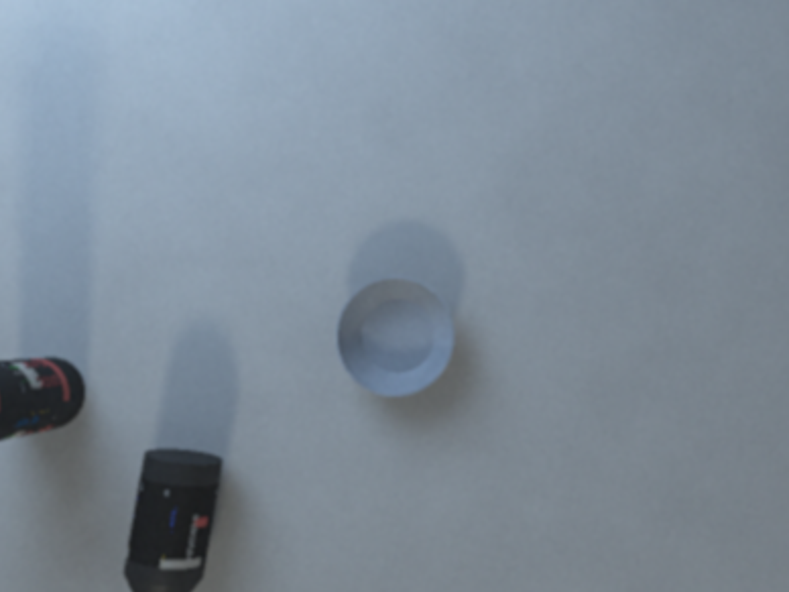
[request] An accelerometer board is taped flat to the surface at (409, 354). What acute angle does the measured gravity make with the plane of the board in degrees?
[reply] ~90 deg.
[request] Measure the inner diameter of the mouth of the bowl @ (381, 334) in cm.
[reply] ~8 centimeters.
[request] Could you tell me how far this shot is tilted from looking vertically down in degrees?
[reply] ~8 deg.
